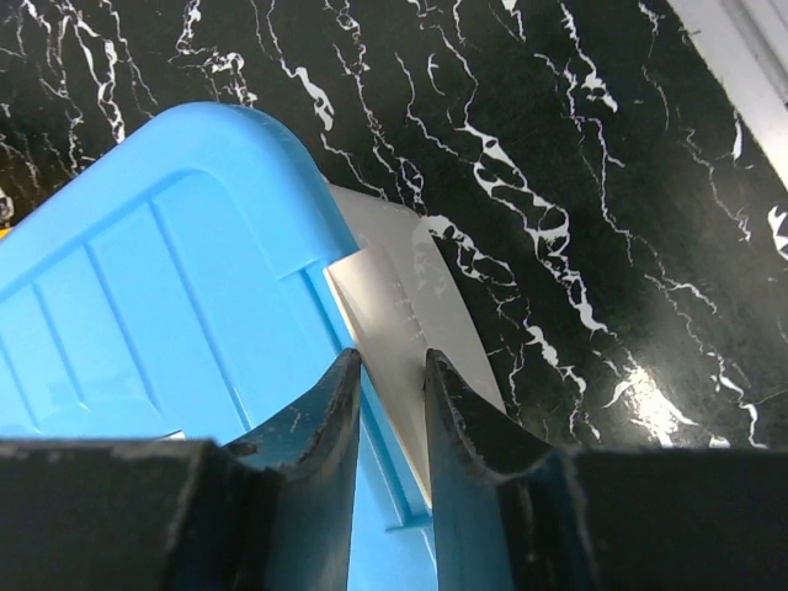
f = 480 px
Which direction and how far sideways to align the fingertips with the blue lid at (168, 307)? Estimate: 8.6 cm to the left.
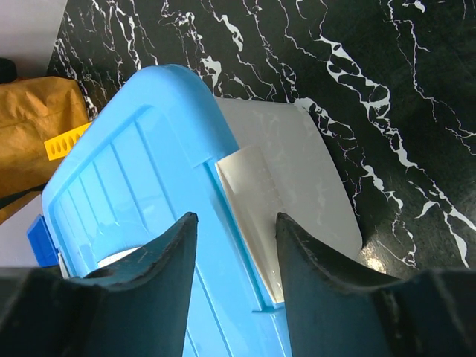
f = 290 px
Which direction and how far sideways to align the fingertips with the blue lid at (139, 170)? Estimate: 7.2 cm to the left.
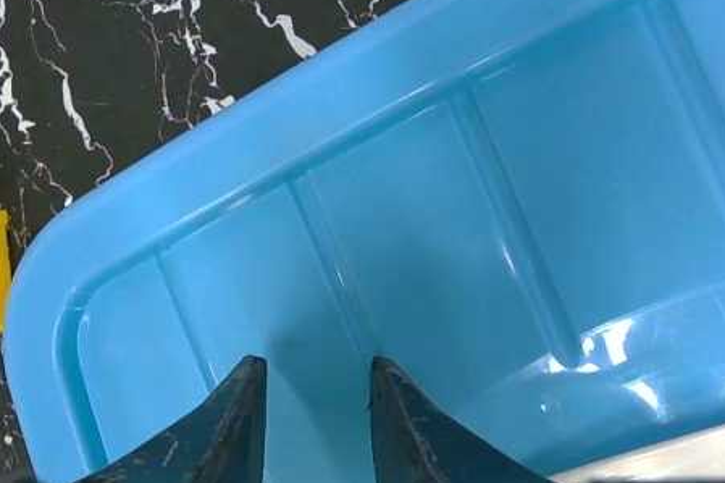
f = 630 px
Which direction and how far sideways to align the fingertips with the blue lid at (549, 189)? Estimate: 4.7 cm to the right.
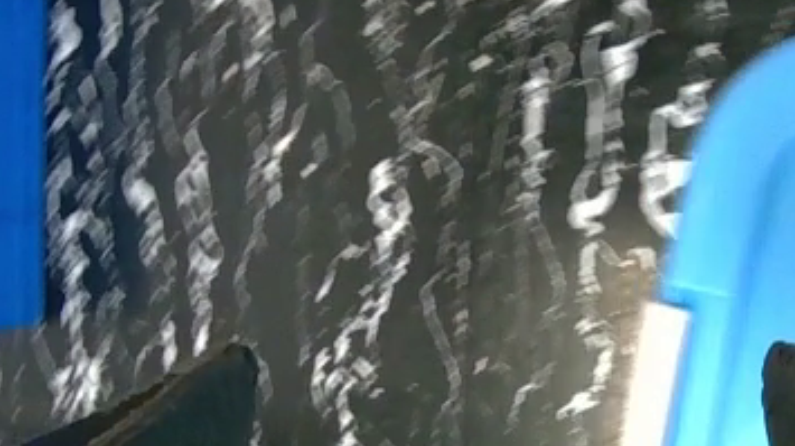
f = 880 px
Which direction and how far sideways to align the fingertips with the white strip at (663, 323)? Estimate: 4.1 cm to the right.
